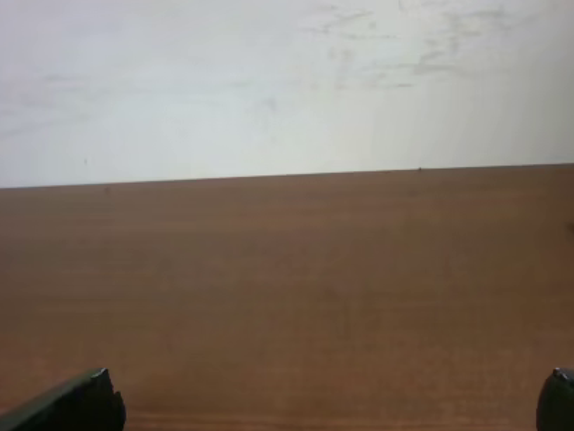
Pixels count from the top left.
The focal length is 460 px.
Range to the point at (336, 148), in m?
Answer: Depth: 0.609 m.
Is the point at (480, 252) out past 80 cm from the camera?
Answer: No.
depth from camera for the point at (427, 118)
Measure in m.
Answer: Its depth is about 0.579 m.
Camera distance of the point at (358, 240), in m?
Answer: Around 0.465 m.
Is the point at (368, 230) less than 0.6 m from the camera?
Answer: Yes.
